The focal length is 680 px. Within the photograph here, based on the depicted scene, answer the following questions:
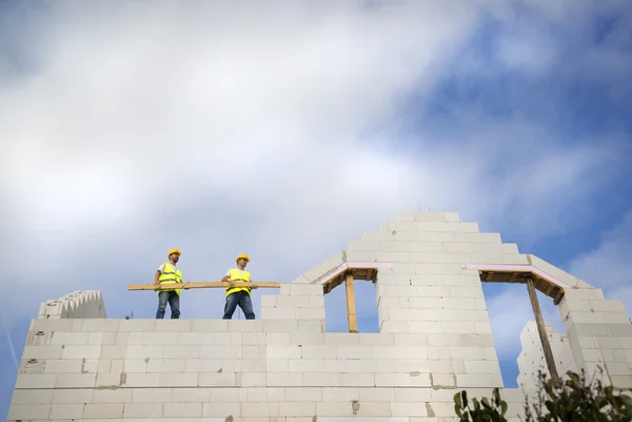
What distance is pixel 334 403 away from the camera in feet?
44.0

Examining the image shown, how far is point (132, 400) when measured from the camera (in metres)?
13.2

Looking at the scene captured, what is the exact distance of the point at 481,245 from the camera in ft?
52.3

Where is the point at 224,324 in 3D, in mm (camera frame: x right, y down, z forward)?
(-1909, 2372, 14258)

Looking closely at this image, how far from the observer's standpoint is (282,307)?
1466cm

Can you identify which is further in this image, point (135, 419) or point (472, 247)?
point (472, 247)

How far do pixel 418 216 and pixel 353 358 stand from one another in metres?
3.97

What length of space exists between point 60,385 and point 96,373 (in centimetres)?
69

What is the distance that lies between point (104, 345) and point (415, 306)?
21.5 ft

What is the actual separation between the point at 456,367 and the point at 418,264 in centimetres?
249

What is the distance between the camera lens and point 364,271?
15445mm

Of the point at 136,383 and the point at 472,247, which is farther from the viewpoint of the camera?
the point at 472,247

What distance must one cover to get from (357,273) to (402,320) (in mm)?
1564

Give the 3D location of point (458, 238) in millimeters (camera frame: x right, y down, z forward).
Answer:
(3336, 652, 15906)

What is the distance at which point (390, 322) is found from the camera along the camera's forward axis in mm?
14539

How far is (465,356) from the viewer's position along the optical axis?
46.8 feet

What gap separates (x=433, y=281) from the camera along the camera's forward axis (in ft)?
49.8

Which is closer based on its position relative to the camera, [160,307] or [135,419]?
[135,419]

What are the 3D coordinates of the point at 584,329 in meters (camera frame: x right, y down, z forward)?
(5.84, 2.58, 14.84)

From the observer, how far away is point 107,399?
1321 cm

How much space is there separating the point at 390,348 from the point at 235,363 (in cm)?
321
